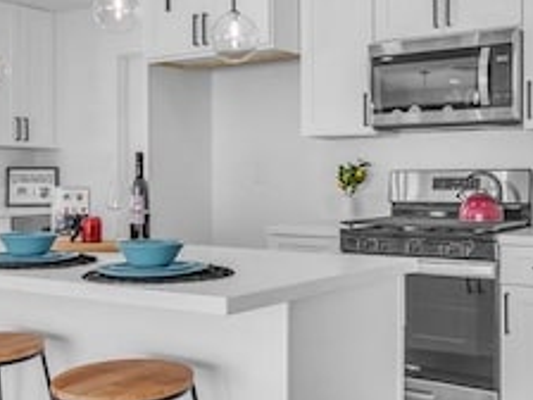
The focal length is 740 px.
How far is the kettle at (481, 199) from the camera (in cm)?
377.1
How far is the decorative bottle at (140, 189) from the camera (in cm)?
250.2
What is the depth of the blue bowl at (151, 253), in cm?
183.6
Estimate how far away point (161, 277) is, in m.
1.793
